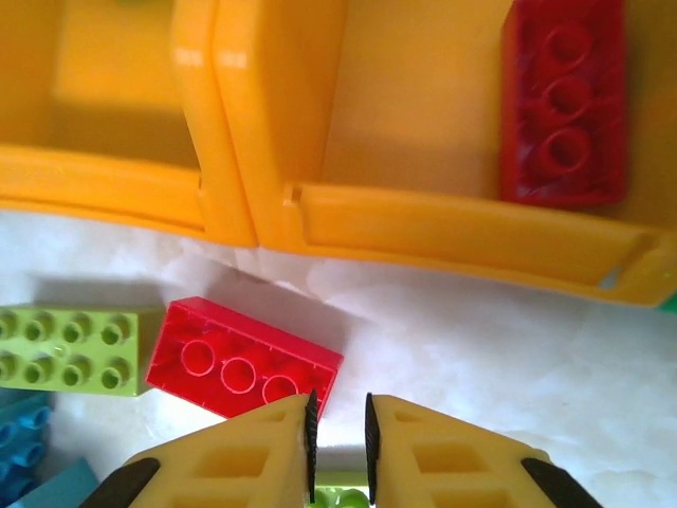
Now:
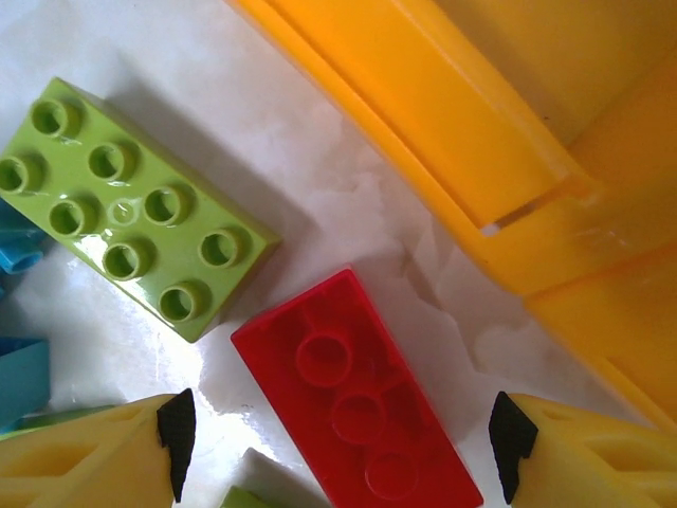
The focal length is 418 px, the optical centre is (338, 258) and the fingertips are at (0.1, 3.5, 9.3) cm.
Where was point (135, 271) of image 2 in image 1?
[80, 375]
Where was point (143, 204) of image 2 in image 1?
[63, 338]
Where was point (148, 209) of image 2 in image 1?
[67, 338]
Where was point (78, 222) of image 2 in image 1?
[39, 371]
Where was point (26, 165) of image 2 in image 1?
[3, 362]
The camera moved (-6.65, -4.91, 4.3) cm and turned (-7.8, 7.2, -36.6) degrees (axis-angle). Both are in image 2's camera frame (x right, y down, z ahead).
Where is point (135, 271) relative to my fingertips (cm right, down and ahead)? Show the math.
Same point in image 1: (80, 375)
Lens distortion: small
Corrected for the turn = (80, 375) rotated by (7.8, -7.2, 36.6) degrees = (1, 119)
Parallax in y = 119 - 271 = -152 px
Pixels from centre = 119 - 258 = -139 px
Depth = (focal length · move down - pixels from centre · move ahead) / parallax = (418 · (-4.91) - (-139) · 4.3) / (-152) = (-2052.38 - (-597.7)) / (-152) = -1454.68 / (-152) = 9.6 cm
Right of the camera = (x - centre x) · depth / focal length = (135 - 338) · 9.6 / 418 = -4.7 cm
Down from the camera = (y - centre y) · depth / focal length = (271 - 258) · 9.6 / 418 = 0.3 cm
Offset = (right, down, depth) - fingertips = (-4.7, 0.3, 9.6) - (0.1, 3.5, 9.3) = (-4.8, -3.2, 0.3) cm
Between the fingers? no
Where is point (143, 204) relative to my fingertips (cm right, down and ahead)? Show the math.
Same point in image 1: (63, 338)
Lens distortion: small
Corrected for the turn = (63, 338) rotated by (7.8, -7.2, 36.6) degrees = (5, 73)
Parallax in x = 5 - 143 = -138 px
Pixels from centre = 5 - 338 = -333 px
Depth = (focal length · move right - pixels from centre · move ahead) / parallax = (418 · (-6.65) - (-333) · 4.3) / (-138) = (-2779.7 - (-1431.9)) / (-138) = -1347.8 / (-138) = 9.8 cm
Right of the camera = (x - centre x) · depth / focal length = (143 - 338) · 9.8 / 418 = -4.6 cm
Down from the camera = (y - centre y) · depth / focal length = (204 - 258) · 9.8 / 418 = -1.3 cm
Offset = (right, down, depth) - fingertips = (-4.6, -1.3, 9.8) - (0.1, 3.5, 9.3) = (-4.7, -4.8, 0.5) cm
Between the fingers? no
